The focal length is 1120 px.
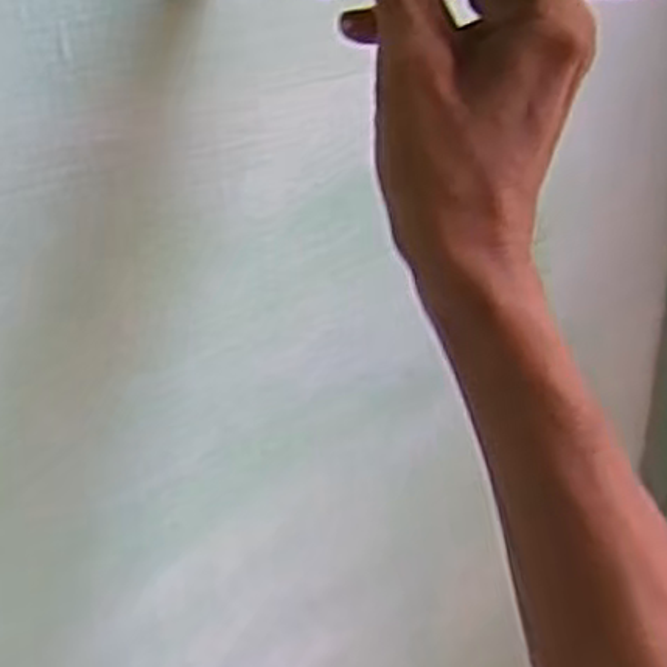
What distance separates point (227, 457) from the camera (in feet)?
1.808

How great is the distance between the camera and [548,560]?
13.44 inches

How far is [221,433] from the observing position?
54.0 cm

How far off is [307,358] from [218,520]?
0.092 m

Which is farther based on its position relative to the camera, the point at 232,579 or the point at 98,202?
the point at 232,579

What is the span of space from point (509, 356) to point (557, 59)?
0.298ft

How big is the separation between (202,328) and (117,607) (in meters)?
0.139

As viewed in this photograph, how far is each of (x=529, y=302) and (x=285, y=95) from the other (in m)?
0.185

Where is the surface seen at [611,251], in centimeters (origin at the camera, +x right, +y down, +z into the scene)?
(21.6, -6.4, 87.2)

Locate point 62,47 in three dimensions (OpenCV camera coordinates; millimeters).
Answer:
(-97, -103, 394)

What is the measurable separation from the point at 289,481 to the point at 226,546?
0.158 feet

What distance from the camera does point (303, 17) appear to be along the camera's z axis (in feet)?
1.540

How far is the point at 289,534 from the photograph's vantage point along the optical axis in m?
0.607

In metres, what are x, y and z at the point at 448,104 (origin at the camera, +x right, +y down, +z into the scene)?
(0.035, -0.069, 0.336)

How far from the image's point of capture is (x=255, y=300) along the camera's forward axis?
0.521 metres

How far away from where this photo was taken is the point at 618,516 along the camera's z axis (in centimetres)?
32.8

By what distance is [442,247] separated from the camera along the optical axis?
34.5cm

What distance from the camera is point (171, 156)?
452 mm

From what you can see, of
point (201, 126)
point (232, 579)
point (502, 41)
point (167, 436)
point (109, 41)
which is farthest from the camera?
point (232, 579)

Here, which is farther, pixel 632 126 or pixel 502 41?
pixel 632 126

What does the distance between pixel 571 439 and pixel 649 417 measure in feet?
2.080

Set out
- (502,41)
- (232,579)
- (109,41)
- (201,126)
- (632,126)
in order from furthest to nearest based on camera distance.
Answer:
(632,126), (232,579), (201,126), (109,41), (502,41)

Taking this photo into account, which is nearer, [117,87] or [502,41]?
[502,41]
